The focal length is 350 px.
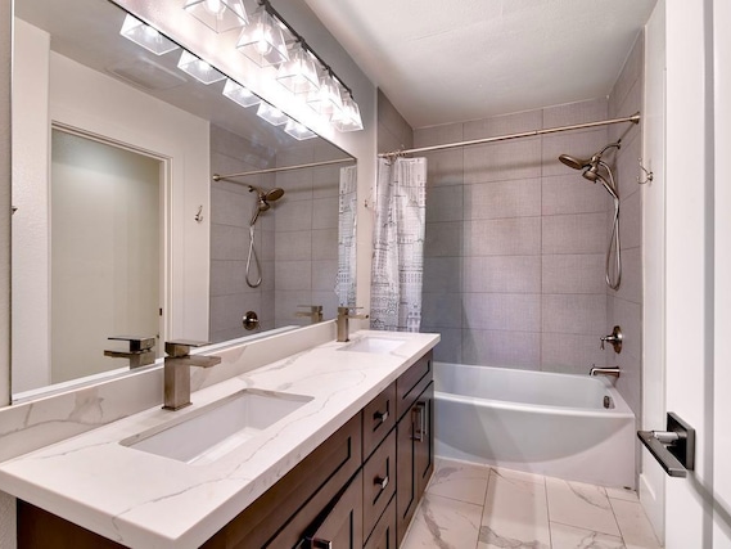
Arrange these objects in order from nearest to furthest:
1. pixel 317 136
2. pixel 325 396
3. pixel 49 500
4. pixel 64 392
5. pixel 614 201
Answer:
pixel 49 500, pixel 64 392, pixel 325 396, pixel 317 136, pixel 614 201

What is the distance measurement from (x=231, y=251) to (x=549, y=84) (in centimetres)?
238

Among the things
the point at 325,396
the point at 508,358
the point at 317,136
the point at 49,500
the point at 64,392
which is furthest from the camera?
the point at 508,358

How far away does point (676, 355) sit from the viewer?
0.59m

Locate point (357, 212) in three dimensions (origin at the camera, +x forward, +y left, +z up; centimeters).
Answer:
(218, 4, 38)

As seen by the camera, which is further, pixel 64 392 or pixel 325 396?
pixel 325 396

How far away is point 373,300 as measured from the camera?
2.34 metres

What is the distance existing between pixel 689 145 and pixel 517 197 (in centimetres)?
242

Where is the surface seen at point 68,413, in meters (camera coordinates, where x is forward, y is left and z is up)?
(0.80, 0.65, -0.31)

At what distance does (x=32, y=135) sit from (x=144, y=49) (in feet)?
1.42

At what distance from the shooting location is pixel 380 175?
243cm

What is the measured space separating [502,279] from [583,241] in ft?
2.14

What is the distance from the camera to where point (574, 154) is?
2.62m

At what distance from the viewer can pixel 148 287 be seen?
1.08 meters

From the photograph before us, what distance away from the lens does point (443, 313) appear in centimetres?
306

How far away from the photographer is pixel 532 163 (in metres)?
2.75

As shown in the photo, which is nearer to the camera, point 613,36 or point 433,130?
point 613,36

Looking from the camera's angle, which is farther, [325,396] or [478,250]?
[478,250]

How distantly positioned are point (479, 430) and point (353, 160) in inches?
73.0

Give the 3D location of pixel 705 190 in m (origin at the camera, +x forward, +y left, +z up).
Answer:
(0.50, -0.50, 0.12)

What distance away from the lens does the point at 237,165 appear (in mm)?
1390

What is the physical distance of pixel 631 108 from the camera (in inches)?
80.3

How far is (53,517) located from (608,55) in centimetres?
301
